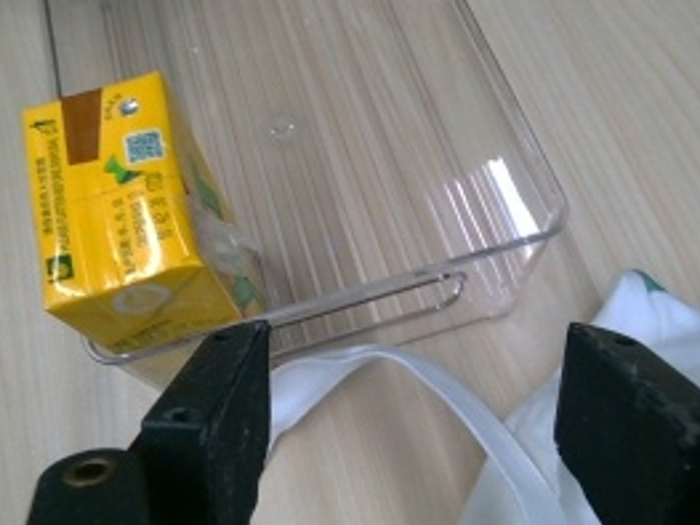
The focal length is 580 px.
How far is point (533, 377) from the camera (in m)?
0.24
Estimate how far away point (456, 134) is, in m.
0.28
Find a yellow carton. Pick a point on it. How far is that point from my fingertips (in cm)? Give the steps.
Where the fingertips would meet: pixel (404, 353), depth ≈ 11.2 cm
Yellow carton: pixel (150, 259), depth ≈ 14.1 cm
Forward = object depth - fingertip depth = 14.1 - 11.2 = 2.9 cm
Right of the fingertips ≈ -6.0 cm
Down from the fingertips ≈ -2.1 cm
Straight-line distance = √(forward² + right² + down²) = √(2.9² + (-6.0)² + (-2.1)²) = 7.0 cm
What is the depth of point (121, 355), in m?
0.17
